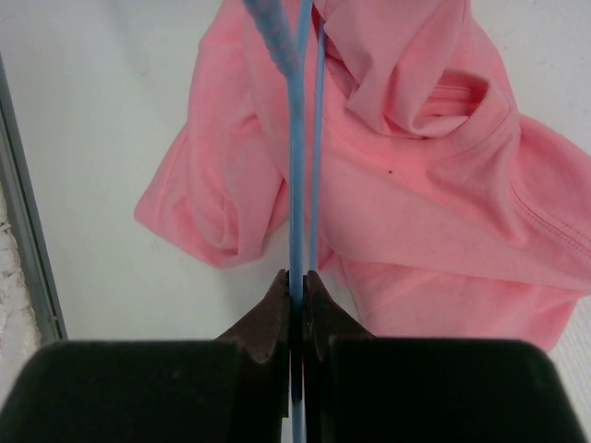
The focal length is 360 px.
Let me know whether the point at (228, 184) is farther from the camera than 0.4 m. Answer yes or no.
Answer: No.
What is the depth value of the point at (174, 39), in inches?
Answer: Its depth is about 10.9 in.
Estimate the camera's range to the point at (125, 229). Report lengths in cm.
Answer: Estimated at 25.9 cm.
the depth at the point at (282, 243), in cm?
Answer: About 24.1 cm from the camera.
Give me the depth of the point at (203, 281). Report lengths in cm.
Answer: Around 24.5 cm.
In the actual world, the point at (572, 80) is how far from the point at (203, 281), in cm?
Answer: It's about 27.6 cm.
